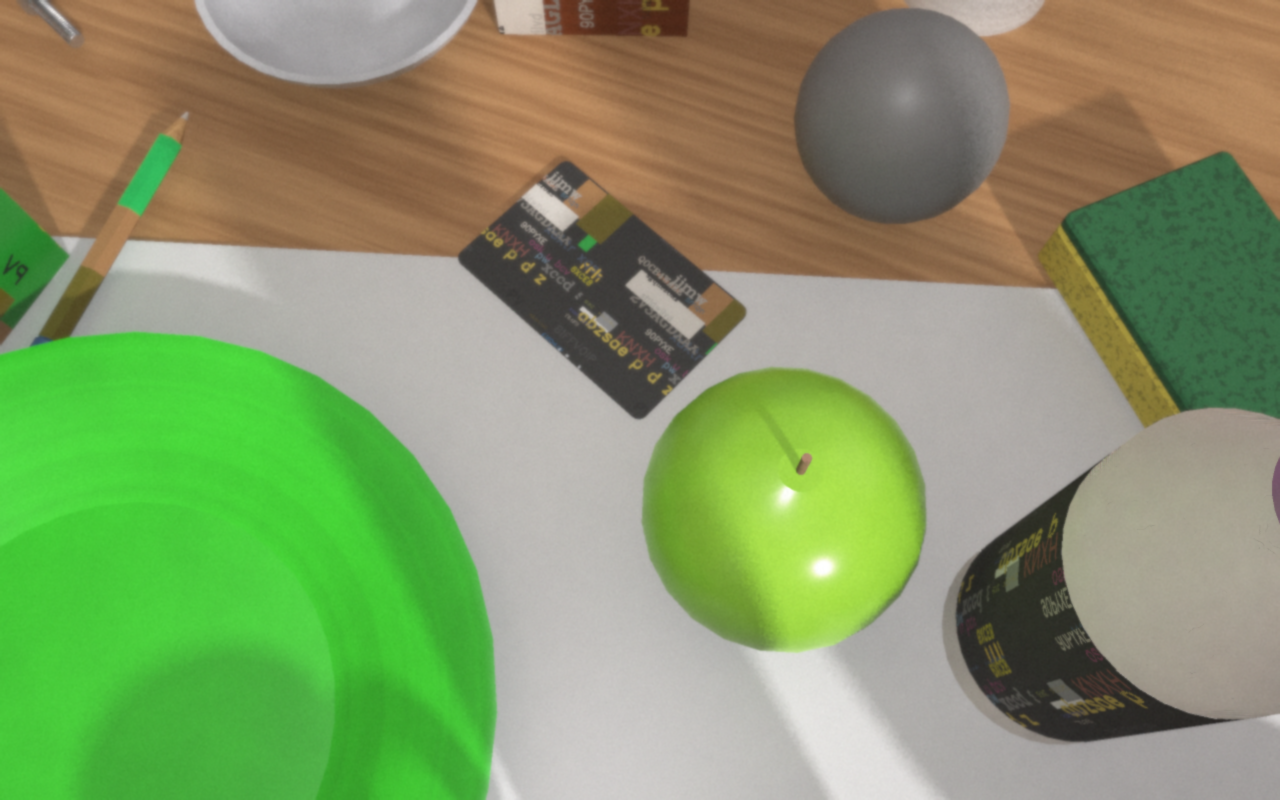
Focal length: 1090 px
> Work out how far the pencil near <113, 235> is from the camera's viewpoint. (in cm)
36.2cm
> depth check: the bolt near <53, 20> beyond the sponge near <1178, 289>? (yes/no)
yes
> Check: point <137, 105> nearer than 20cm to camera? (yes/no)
no
